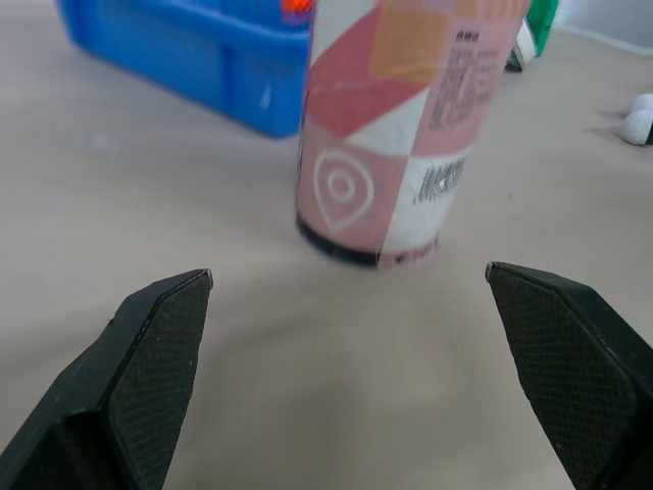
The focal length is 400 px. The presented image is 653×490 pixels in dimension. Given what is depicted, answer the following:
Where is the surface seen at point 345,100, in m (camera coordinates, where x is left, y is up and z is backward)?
(-0.006, 0.048, -0.132)

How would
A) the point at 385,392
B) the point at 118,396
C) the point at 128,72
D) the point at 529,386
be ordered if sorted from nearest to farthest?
the point at 118,396
the point at 529,386
the point at 385,392
the point at 128,72

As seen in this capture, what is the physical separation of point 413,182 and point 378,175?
13mm

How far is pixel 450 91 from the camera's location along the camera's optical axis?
0.394 ft

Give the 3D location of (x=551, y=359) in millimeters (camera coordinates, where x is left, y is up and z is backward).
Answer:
(-42, -22, -75)

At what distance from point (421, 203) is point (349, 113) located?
0.133ft

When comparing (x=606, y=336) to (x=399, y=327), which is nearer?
(x=606, y=336)

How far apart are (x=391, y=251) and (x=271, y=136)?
0.12 m

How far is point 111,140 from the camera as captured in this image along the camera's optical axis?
0.700 feet

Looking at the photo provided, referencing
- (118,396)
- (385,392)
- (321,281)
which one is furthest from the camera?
(321,281)

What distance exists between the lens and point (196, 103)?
0.26 metres

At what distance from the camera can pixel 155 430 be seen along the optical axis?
0.223 ft

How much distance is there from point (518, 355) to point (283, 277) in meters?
0.09

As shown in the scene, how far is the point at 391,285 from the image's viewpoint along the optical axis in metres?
0.15

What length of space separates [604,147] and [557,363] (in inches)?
10.61

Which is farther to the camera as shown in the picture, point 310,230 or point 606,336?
point 310,230

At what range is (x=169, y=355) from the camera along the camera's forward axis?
7.5 centimetres

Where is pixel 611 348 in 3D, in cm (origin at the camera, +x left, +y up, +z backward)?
(-4.5, -1.6, -6.3)

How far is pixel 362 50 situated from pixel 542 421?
4.26 inches

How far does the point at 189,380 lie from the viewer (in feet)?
0.28

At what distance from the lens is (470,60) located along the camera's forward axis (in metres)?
0.12

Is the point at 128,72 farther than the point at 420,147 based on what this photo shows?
Yes

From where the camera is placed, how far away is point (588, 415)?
0.215 ft
